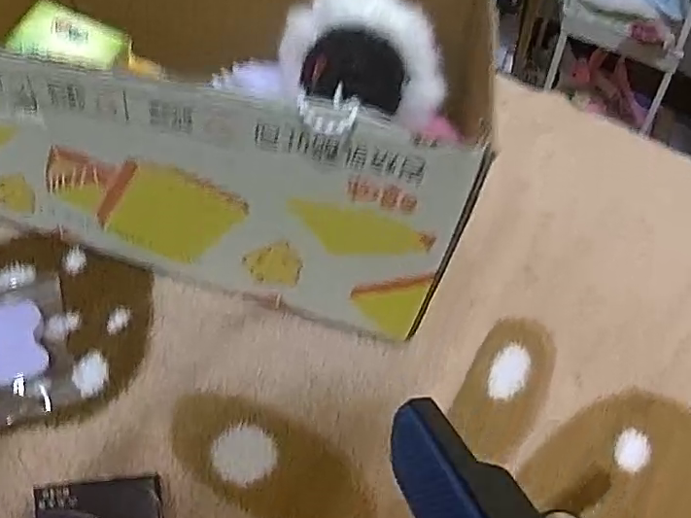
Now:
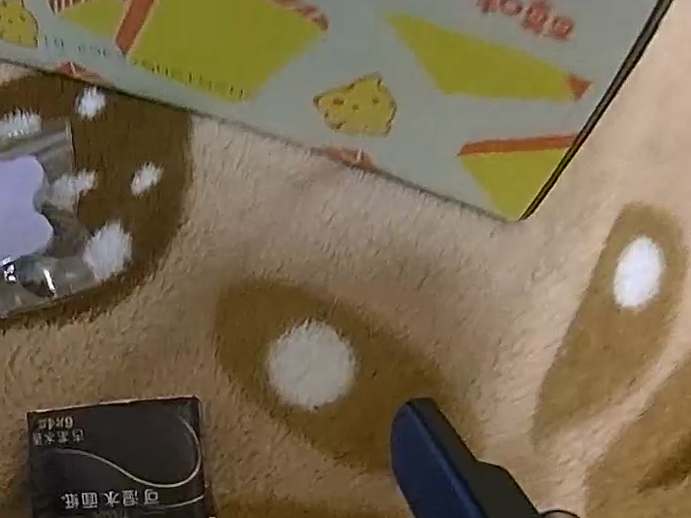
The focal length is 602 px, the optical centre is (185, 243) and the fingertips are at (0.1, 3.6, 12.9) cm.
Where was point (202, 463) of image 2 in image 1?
out of view
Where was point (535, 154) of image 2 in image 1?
[404, 292]
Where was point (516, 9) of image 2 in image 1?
[375, 194]
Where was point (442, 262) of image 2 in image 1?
[344, 375]
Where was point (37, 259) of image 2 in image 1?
[36, 378]
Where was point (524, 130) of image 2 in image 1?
[393, 276]
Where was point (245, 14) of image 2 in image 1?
[190, 202]
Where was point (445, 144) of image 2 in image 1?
[339, 288]
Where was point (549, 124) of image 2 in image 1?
[410, 271]
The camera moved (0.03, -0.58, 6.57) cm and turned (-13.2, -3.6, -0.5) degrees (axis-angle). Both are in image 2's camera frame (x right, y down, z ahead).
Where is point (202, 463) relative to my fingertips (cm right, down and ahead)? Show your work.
Same point in image 1: out of view, so can't triangulate
Depth by eye ≈ 14.3 cm
Right of the camera ≈ 0.4 cm
Down from the camera ≈ 5.5 cm
Offset = (right, down, depth) − fingertips = (0.4, 5.5, 14.3) − (0.1, 3.6, 12.9) = (0.3, 1.9, 1.4) cm
Between the fingers? no
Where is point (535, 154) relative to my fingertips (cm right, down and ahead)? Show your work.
Same point in image 1: (404, 292)
Lens distortion: too large to triangulate
Depth by eye ≈ 14.5 cm
Right of the camera ≈ 9.7 cm
Down from the camera ≈ -2.5 cm
Offset = (right, down, depth) − fingertips = (9.7, -2.5, 14.5) − (0.1, 3.6, 12.9) = (9.6, -6.1, 1.6) cm
Between the fingers? no
